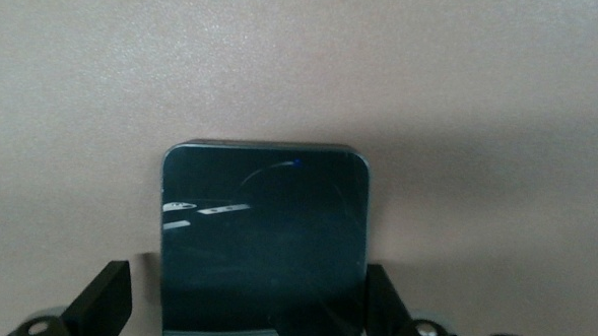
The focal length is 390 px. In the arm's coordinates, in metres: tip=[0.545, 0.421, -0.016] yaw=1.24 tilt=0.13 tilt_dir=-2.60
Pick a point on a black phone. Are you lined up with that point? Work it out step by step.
Black phone: pixel (263, 241)
Spot straight below the gripper: (249, 273)
Error right in the picture ≈ 0.009 m
Error up in the picture ≈ 0.021 m
Picture right, in the arm's axes = (cos(yaw), sin(yaw)) = (cos(1.24), sin(1.24)) = (0.325, 0.946)
Picture up, in the arm's axes = (-sin(yaw), cos(yaw)) = (-0.946, 0.325)
Move = error right × picture right + error up × picture up = 0.009 × (0.325, 0.946) + 0.021 × (-0.946, 0.325) = (-0.017, 0.015) m
Goal = tip + move = (0.545, 0.421) + (-0.017, 0.015) = (0.528, 0.436) m
Length of the move = √((-0.017)² + 0.015²) = 0.023 m
Lined up (within 0.02 m)? 0.023 ≥ 0.02, so no
